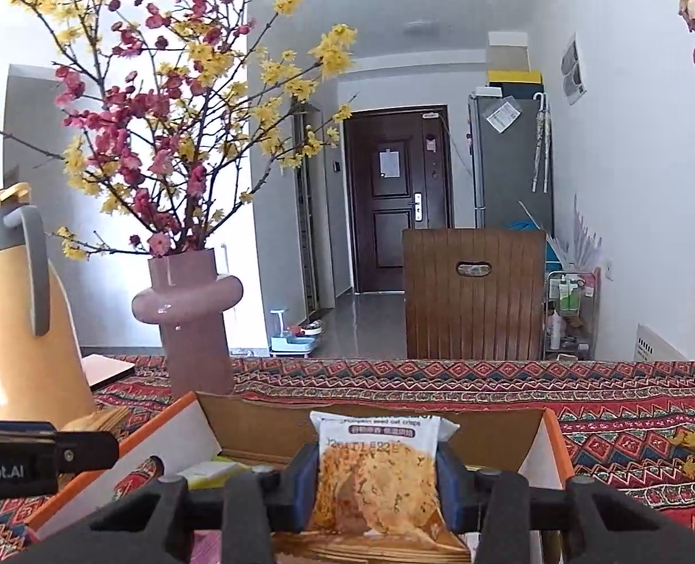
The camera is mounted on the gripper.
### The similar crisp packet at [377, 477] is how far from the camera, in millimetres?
114mm, roughly.

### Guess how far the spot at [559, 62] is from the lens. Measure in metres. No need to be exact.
Close to 2.08m.

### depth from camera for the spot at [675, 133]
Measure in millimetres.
903mm from the camera.

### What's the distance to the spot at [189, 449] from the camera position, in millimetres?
348mm, roughly.

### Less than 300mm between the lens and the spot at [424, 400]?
No.

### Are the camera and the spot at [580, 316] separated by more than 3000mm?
No.

